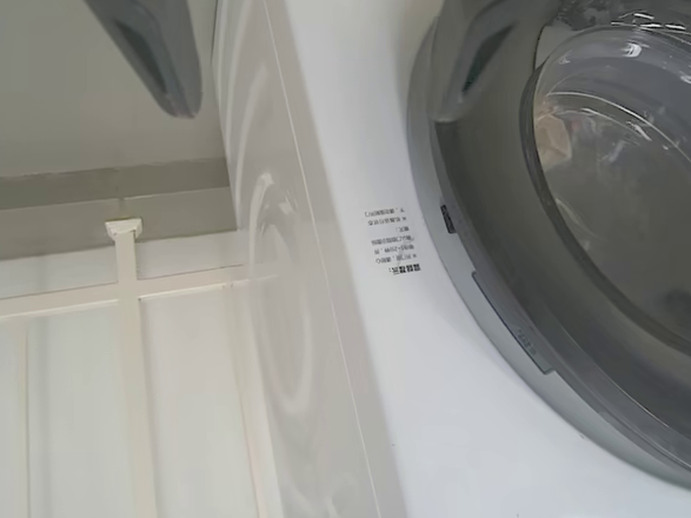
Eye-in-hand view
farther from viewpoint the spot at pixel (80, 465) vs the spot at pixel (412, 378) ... the spot at pixel (80, 465)
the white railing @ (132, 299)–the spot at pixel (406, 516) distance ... 833 mm
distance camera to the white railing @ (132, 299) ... 1043 mm
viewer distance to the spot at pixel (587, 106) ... 545 mm
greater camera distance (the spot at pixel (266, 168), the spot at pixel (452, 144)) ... the spot at pixel (266, 168)
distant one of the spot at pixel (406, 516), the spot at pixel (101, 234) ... the spot at pixel (101, 234)
